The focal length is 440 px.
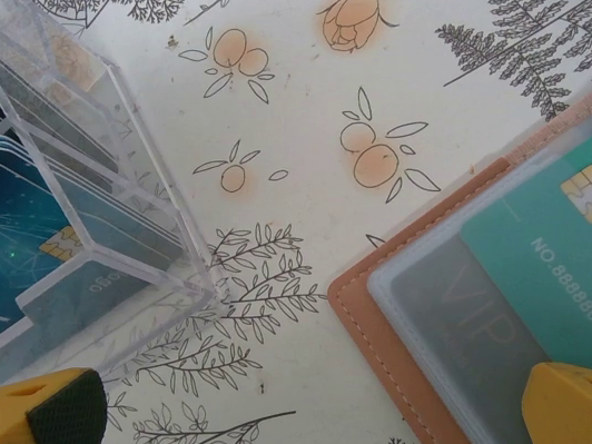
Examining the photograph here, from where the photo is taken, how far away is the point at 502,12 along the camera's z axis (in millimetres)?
115

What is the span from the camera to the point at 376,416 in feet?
0.374

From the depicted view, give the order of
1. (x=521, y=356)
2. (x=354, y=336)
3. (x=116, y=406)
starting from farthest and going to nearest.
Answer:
(x=116, y=406) > (x=354, y=336) > (x=521, y=356)

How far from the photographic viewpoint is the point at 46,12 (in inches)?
6.38

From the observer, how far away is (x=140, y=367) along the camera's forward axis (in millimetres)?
138

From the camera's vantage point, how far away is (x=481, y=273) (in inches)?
3.94

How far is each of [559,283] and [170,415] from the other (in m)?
0.112

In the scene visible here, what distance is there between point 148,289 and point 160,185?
0.033 m

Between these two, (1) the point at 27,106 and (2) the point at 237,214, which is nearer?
(1) the point at 27,106

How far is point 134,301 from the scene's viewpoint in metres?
0.138

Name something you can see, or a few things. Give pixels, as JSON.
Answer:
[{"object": "clear box", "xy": [121, 169]}]

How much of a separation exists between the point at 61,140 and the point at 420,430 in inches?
4.42

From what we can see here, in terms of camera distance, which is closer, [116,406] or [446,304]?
[446,304]

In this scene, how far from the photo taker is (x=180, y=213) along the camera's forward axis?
5.42 inches

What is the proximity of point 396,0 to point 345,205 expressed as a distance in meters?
0.060

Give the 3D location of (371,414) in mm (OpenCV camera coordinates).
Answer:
(20, 51, 114)

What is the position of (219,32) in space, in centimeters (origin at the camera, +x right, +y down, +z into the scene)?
(-2.4, -6.1, 14.1)

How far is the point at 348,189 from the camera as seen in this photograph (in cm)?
12.3
